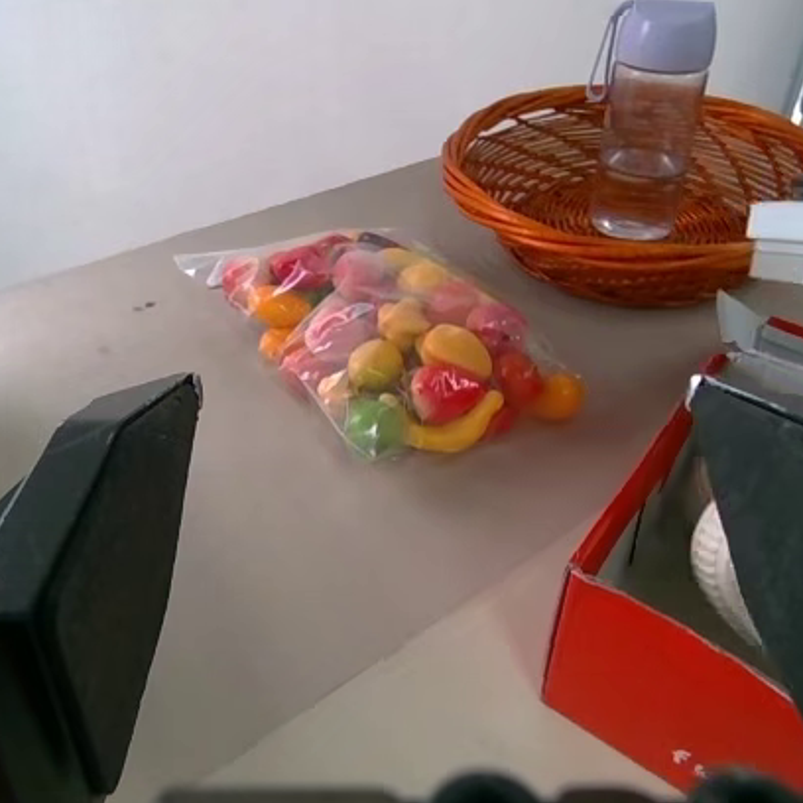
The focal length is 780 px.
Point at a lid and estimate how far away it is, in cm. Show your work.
Location: (666, 36)
Endpoints: (618, 32), (714, 39)
Apparent size = sqrt((714 - 618)**2 + (39 - 32)**2) = 96 px
Real size ~ 5.3 cm
Distance = focal length * real size / apparent size = 780 * 5.3 / 96 = 43.1 cm
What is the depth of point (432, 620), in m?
0.30
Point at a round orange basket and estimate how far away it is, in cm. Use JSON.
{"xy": [522, 160], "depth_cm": 56.5}
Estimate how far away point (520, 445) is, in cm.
36.9
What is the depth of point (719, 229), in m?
0.52
